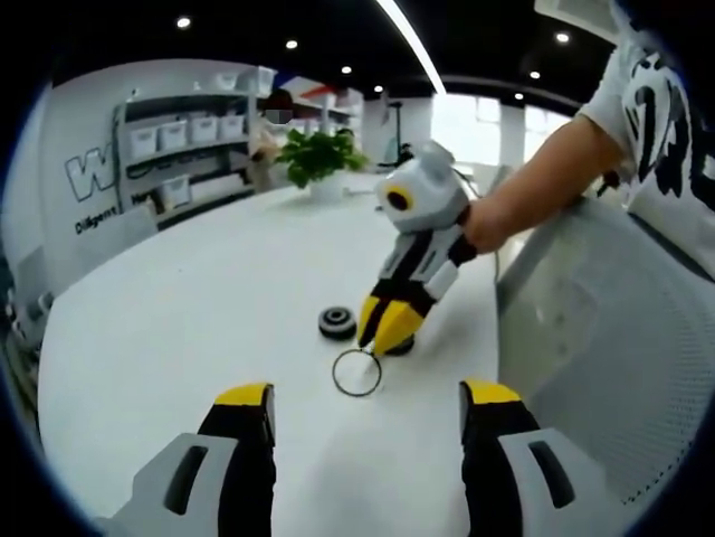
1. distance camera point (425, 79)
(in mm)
3620
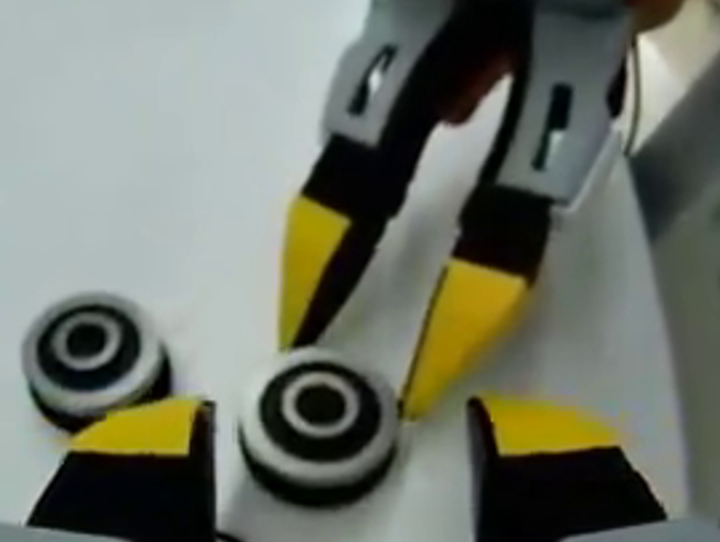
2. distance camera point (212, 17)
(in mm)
349
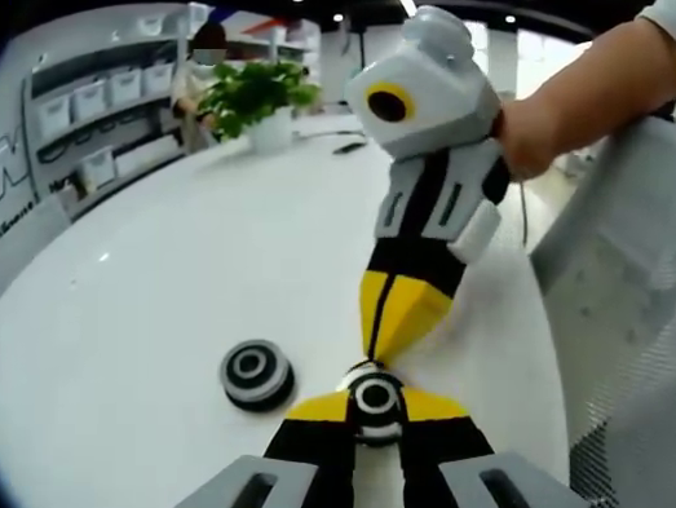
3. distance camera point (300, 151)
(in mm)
681
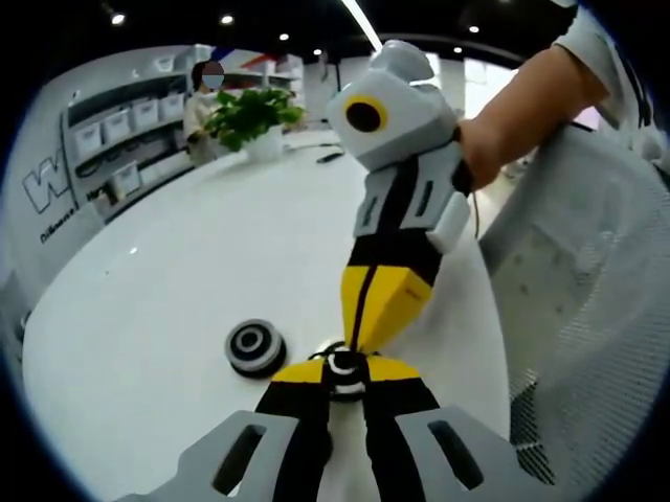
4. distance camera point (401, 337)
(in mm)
152
